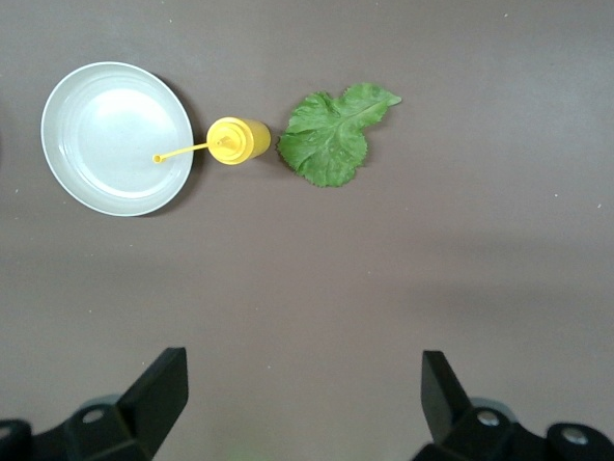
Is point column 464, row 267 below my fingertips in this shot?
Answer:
No.
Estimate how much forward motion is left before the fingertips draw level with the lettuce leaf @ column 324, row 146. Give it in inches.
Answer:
Roughly 15 inches ahead of the tips.
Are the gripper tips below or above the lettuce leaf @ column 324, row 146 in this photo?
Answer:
In the photo, the gripper tips are below the lettuce leaf @ column 324, row 146.
